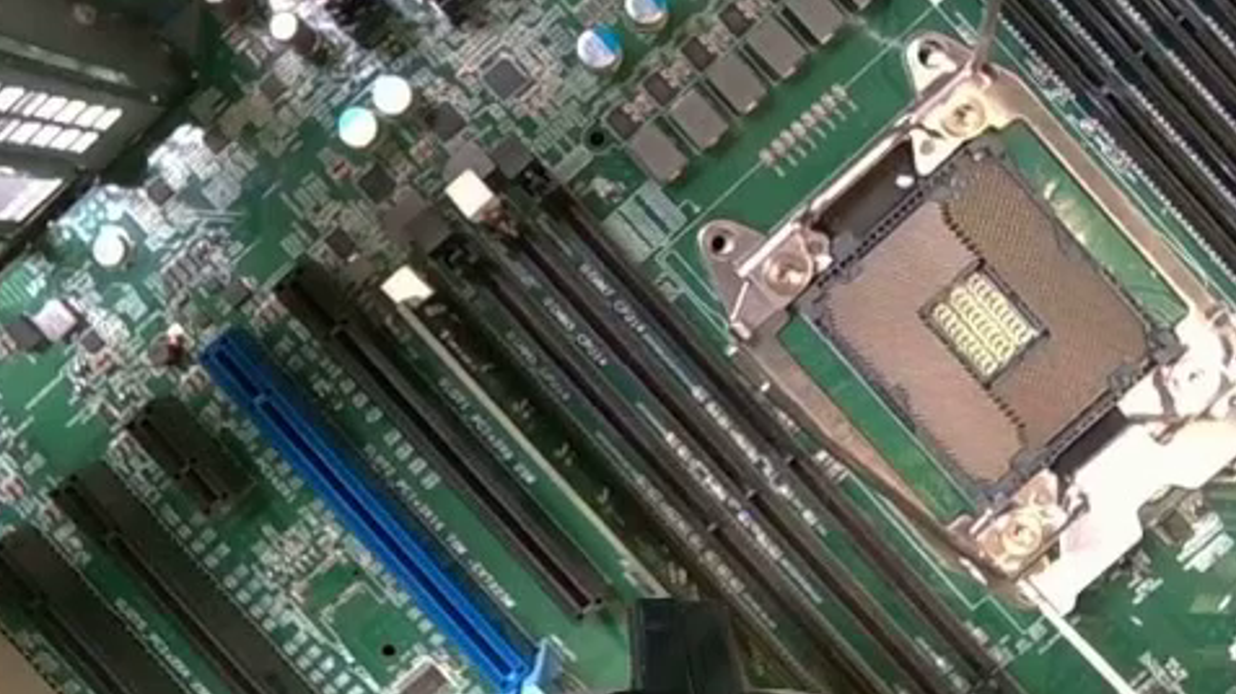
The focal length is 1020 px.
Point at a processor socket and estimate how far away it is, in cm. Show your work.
Location: (993, 332)
Opposite edges: (843, 462), (1133, 200)
Apparent size = sqrt((1133 - 843)^2 + (462 - 200)^2) = 391 px
Real size ≈ 7.8 cm
Depth = focal length * real size / apparent size = 1020 * 7.8 / 391 = 20.3 cm
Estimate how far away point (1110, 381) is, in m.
0.202
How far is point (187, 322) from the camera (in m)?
0.209
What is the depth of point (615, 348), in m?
0.202
